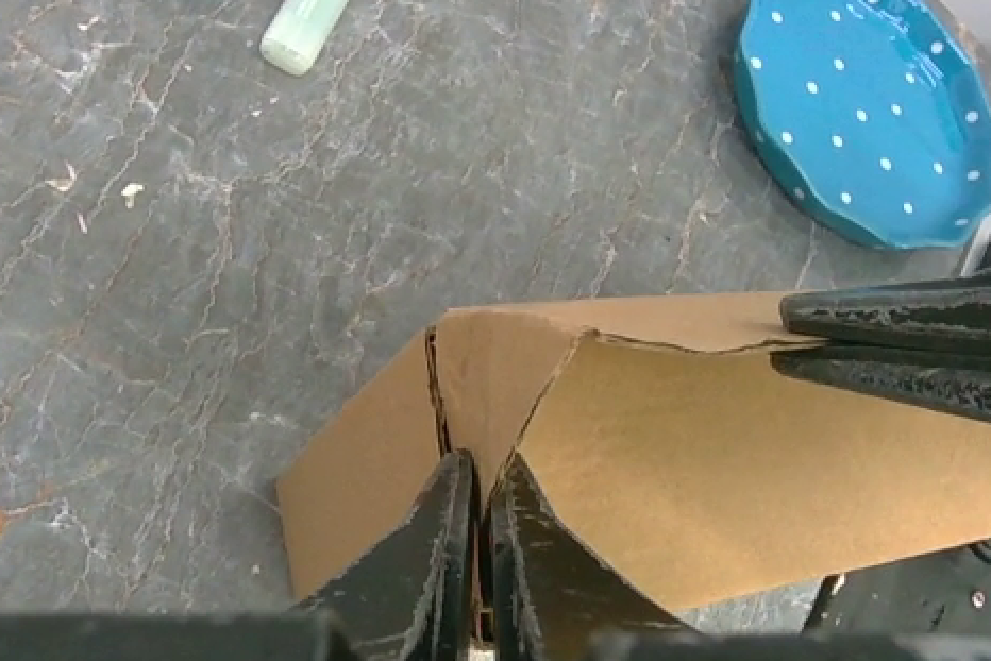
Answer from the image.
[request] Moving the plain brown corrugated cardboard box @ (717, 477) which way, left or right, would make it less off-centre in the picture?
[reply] left
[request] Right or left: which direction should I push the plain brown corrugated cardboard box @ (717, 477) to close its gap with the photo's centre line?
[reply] left
